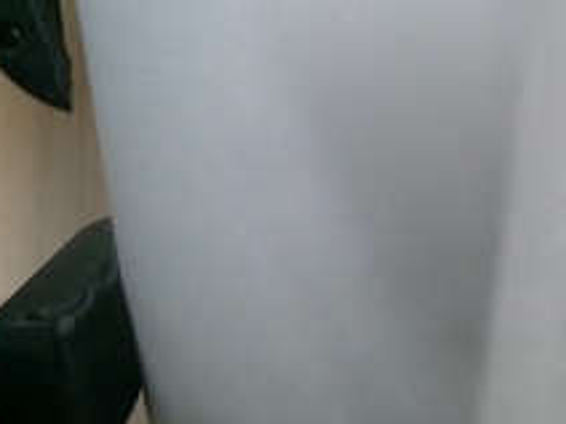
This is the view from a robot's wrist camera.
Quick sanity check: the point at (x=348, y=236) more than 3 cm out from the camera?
Yes
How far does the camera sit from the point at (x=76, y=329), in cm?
About 6.8 cm
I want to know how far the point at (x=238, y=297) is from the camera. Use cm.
About 5.8 cm
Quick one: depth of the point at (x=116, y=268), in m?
About 0.078 m
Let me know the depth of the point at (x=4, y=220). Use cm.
About 21.2 cm
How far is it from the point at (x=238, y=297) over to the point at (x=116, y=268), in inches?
About 1.0 in
